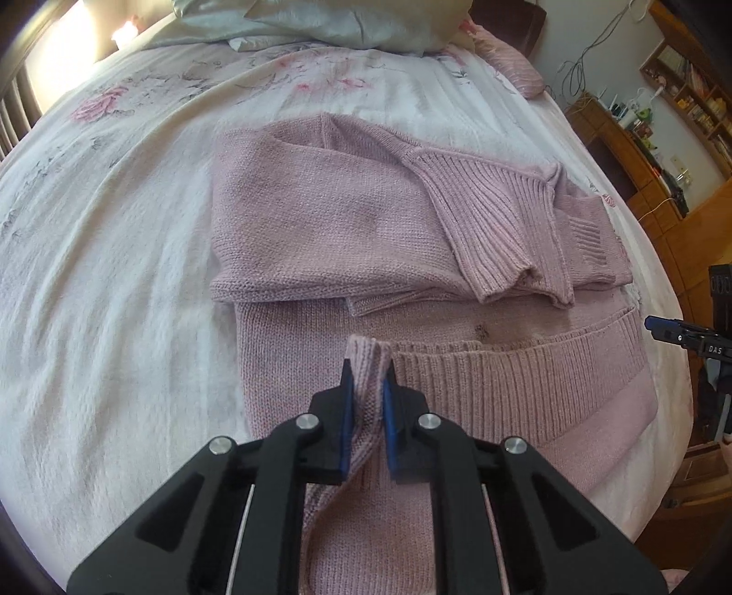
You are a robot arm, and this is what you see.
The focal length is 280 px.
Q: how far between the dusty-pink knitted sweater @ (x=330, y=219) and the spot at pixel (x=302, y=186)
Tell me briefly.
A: Close to 37 mm.
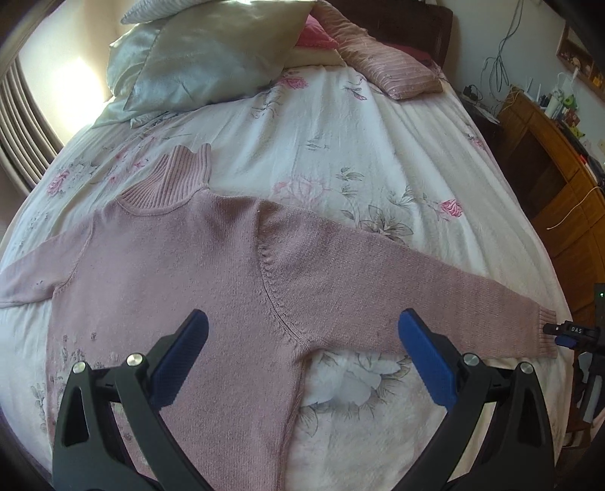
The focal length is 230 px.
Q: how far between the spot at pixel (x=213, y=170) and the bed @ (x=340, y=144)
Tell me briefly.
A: Close to 244 mm.
